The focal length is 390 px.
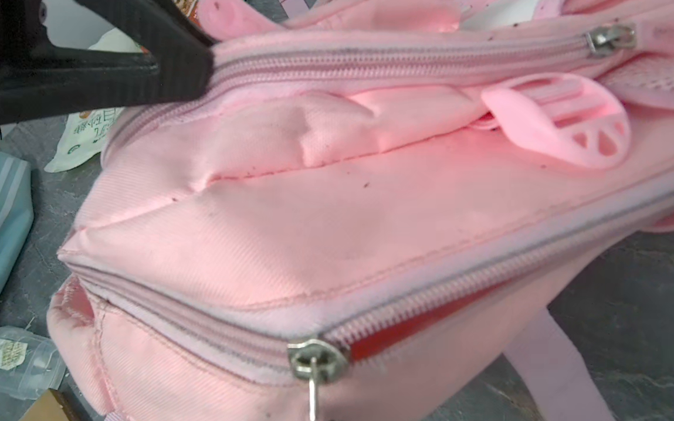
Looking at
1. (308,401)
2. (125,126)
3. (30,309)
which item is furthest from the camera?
(30,309)

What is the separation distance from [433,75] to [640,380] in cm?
20.0

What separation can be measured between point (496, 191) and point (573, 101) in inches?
1.50

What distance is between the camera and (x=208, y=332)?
0.10 metres

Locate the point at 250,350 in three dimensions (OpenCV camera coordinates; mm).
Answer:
(-21, 31, 90)

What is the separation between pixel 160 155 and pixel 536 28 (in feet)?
0.42

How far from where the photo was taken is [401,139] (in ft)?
0.40

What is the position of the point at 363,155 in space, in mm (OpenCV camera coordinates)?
(7, -16, 122)

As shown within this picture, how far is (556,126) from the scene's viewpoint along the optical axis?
4.53 inches

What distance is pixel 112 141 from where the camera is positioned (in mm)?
128

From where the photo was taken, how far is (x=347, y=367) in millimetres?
84

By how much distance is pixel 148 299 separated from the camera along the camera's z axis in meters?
0.10

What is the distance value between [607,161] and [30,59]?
0.17 m

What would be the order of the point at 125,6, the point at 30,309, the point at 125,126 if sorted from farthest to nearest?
the point at 30,309 > the point at 125,126 > the point at 125,6

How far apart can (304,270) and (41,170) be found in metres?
0.53

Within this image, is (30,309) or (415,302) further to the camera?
(30,309)

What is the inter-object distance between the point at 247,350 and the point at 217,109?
75 mm

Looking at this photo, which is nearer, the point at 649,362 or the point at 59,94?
the point at 59,94

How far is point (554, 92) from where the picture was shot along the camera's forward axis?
12.1cm

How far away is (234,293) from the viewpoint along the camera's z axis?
0.09 m

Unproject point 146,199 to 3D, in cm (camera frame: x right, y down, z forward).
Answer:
(-5.6, -0.3, 11.1)

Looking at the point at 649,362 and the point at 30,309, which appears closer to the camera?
the point at 649,362

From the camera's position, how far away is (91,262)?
11.0 centimetres
